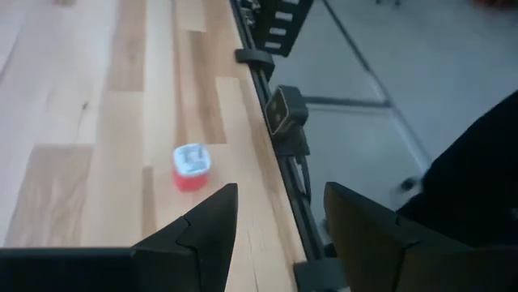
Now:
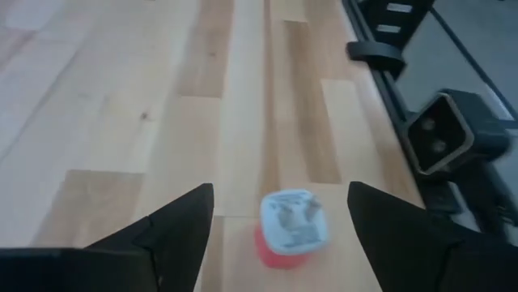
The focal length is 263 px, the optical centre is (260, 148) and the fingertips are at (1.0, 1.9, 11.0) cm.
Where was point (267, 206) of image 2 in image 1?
[176, 153]
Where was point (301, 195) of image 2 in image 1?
[196, 146]
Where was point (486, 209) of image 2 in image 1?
[299, 151]
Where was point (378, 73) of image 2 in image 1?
[255, 71]
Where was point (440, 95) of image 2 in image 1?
[278, 88]
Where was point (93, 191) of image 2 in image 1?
[56, 159]
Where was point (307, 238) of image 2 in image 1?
[200, 166]
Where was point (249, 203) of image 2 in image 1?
[168, 157]
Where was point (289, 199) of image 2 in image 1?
[189, 148]
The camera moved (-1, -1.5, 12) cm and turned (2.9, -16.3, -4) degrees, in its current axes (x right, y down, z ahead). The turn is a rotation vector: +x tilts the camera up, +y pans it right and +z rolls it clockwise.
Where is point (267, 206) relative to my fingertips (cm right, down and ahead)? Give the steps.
Same point in image 1: (176, 153)
Lens distortion: small
With the camera's turn undone = (176, 153) rotated by (-2.9, 16.3, 4) degrees = (253, 163)
Disparity in y = 163 - 206 = -43 px
Pixels from centre = 163 - 148 = 15 px
Depth = (focal length * move down - pixels from centre * move ahead) / disparity = (263 * (-1.5) - 15 * 12) / (-43) = (-394.5 - 180) / (-43) = -574.5 / (-43) = 13.4 cm
Right of the camera = (x - centre x) * depth / focal length = (267 - 260) * 13.4 / 263 = 0.4 cm
Down from the camera = (y - centre y) * depth / focal length = (206 - 148) * 13.4 / 263 = 3.0 cm
Offset = (right, down, depth) - fingertips = (0.4, 3.0, 13.4) - (1.0, 1.9, 11.0) = (-0.6, 1.1, 2.4) cm
Would closing now pinch that exact spot? no
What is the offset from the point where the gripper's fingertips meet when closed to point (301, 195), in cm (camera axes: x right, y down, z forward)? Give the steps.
Same point in image 1: (196, 146)
Lens distortion: small
With the camera's turn undone = (196, 146) rotated by (-2.9, 16.3, 4) degrees = (272, 158)
Disparity in y = 158 - 195 = -37 px
Pixels from centre = 158 - 148 = 10 px
Depth = (focal length * move down - pixels from centre * move ahead) / disparity = (263 * (-1.5) - 10 * 12) / (-37) = (-394.5 - 120) / (-37) = -514.5 / (-37) = 13.9 cm
Right of the camera = (x - centre x) * depth / focal length = (301 - 260) * 13.9 / 263 = 2.2 cm
Down from the camera = (y - centre y) * depth / focal length = (195 - 148) * 13.9 / 263 = 2.5 cm
Offset = (right, down, depth) - fingertips = (2.2, 2.5, 13.9) - (1.0, 1.9, 11.0) = (1.2, 0.6, 2.9) cm
Would closing now pinch that exact spot? no
